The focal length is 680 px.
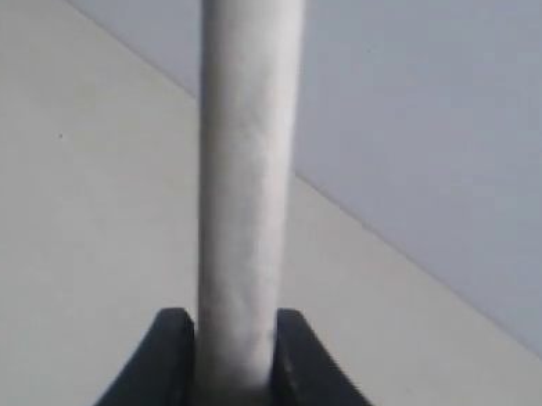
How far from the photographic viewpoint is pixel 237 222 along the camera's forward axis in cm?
7.9

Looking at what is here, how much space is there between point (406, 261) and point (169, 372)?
44.5 cm

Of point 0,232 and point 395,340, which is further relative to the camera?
point 395,340

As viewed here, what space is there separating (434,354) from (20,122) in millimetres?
325

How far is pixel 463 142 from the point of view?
0.445 meters

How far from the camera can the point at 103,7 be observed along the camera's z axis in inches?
21.71

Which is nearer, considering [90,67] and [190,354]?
[190,354]

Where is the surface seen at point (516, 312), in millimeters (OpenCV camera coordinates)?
(172, 76, 500)

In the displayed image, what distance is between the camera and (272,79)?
0.237 feet

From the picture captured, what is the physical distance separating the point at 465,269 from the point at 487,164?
3.63 inches

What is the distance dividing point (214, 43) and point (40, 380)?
0.330m

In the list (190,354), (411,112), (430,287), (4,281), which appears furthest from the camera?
(430,287)

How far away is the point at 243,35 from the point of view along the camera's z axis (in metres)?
0.070

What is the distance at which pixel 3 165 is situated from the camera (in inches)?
17.19

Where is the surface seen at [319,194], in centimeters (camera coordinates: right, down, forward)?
(3.7, -0.7, 53.3)

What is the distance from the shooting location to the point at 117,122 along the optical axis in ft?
1.643

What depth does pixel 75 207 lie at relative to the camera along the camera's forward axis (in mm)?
438

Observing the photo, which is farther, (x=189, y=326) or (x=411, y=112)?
(x=411, y=112)

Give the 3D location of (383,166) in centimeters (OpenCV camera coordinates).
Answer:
(7.9, -2.6, 49.0)

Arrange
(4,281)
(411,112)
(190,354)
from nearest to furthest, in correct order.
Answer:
(190,354)
(4,281)
(411,112)

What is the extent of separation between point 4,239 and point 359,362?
23.4 cm

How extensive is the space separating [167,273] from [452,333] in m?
0.206

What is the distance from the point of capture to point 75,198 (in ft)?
1.451
